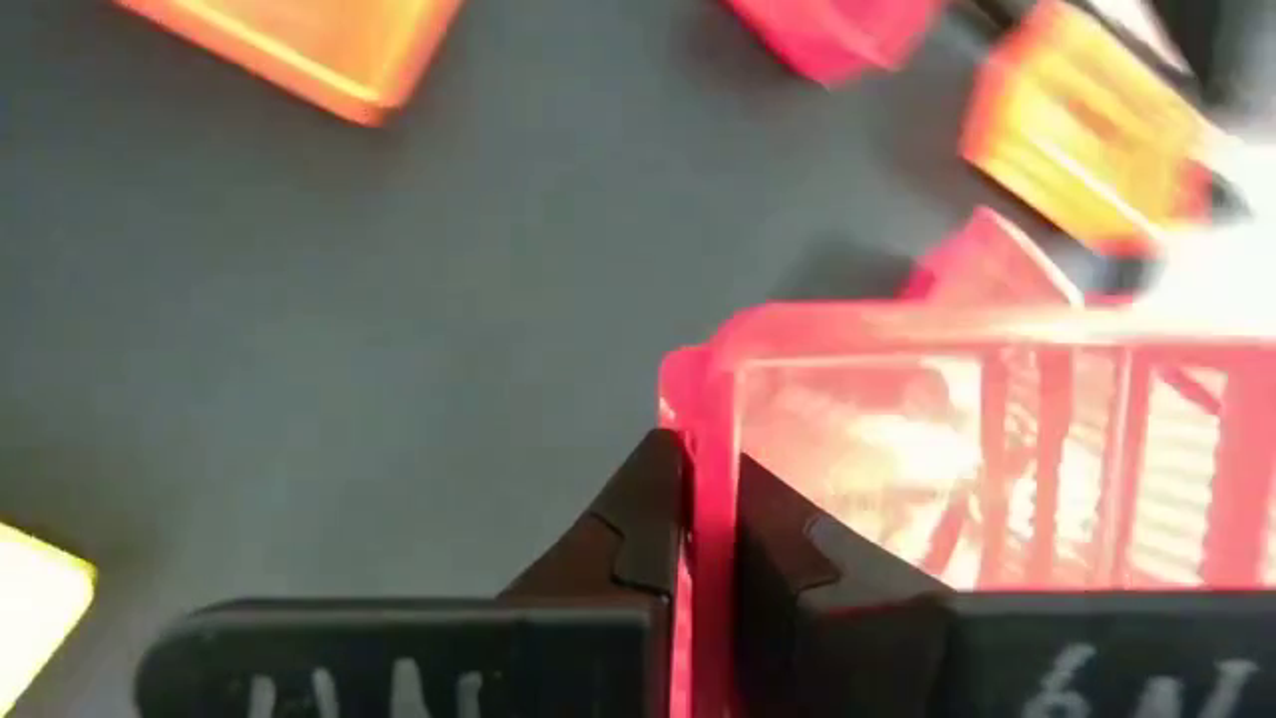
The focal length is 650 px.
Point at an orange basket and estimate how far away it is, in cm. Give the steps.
Location: (1083, 130)
Endpoints: (994, 55), (1178, 220)
Span in the image = √((1178 − 994)² + (220 − 55)²) = 247 px
Physical span ≈ 17.0 cm
Depth = focal length × physical span / span in the image = 650 × 17.0 / 247 = 44.7 cm
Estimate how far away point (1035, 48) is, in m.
0.434
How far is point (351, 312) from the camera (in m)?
0.292
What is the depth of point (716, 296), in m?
0.360
